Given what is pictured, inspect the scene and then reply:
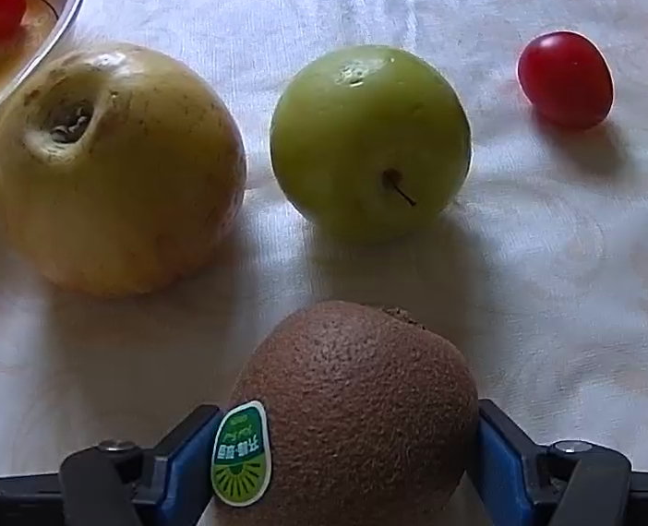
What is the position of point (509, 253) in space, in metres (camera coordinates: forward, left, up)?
(0.187, -0.051, 0.003)

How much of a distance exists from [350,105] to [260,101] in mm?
77

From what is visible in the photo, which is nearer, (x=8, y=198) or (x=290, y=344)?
(x=290, y=344)

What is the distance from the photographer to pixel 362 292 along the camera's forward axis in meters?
0.184

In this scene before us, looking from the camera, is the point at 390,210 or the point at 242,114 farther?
the point at 242,114

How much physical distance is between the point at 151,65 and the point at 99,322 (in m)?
0.073

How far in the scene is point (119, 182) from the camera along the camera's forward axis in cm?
15.7

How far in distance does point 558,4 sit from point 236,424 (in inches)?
8.53

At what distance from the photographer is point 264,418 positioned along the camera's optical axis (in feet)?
0.400

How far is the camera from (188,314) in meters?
0.186

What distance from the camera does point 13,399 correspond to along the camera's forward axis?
0.176m

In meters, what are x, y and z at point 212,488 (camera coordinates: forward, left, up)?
(0.127, 0.022, -0.044)

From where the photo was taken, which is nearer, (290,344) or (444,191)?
(290,344)

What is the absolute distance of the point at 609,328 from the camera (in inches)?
6.70

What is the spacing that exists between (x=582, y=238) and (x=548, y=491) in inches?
4.21

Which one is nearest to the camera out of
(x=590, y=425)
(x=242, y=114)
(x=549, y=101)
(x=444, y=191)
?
(x=590, y=425)

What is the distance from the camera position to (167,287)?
0.192 meters

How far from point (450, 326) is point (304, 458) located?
7.1 centimetres

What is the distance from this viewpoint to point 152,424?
16.8 centimetres

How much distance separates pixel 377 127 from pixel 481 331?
58 mm

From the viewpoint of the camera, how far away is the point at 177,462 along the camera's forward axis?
0.113 metres

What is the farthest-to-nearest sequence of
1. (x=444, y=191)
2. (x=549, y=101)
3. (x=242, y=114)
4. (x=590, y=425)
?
(x=242, y=114), (x=549, y=101), (x=444, y=191), (x=590, y=425)

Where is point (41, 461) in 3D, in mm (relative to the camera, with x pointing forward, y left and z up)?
(164, 74, -52)
